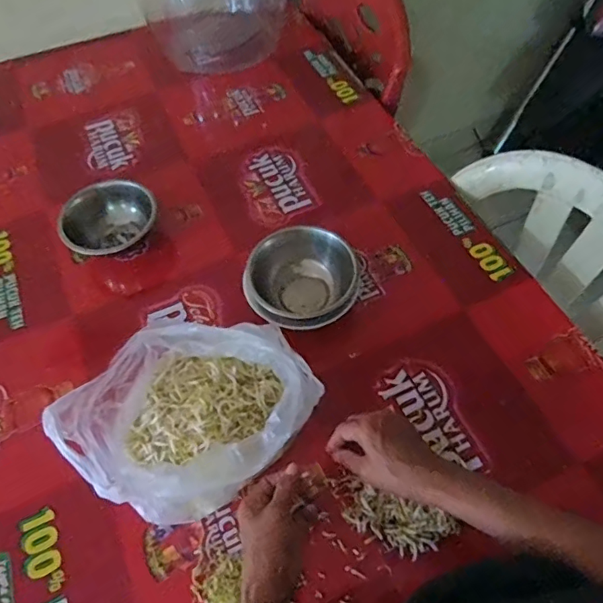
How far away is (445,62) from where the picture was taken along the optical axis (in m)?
1.848

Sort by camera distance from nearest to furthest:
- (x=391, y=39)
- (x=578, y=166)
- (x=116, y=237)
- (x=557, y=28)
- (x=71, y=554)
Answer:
(x=71, y=554)
(x=578, y=166)
(x=116, y=237)
(x=391, y=39)
(x=557, y=28)

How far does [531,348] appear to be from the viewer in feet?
2.007

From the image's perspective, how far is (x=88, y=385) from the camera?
510 millimetres

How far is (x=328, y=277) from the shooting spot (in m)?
0.656

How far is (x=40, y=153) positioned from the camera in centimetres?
86.4

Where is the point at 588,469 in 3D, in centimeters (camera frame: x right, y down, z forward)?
(31.8, 18.6, 53.8)

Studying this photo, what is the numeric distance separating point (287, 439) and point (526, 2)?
172.4cm

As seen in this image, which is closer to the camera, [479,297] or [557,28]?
[479,297]

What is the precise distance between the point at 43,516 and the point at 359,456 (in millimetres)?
349

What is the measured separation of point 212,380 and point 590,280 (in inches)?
21.07

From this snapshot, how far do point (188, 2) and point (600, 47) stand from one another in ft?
4.254

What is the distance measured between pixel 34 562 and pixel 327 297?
44.3 cm

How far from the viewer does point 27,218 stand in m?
0.769

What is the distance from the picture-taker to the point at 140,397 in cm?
55.0

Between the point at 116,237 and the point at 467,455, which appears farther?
the point at 116,237

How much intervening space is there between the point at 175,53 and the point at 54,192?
42.1 centimetres

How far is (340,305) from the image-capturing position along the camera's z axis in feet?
1.981

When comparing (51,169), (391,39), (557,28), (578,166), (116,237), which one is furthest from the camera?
(557,28)

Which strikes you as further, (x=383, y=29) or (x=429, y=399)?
(x=383, y=29)

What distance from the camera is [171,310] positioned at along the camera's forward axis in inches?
25.77

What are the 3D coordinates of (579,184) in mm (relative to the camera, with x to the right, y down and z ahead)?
(376, -158, 657)

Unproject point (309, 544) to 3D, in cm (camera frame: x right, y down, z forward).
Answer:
(0.8, 24.9, 49.7)
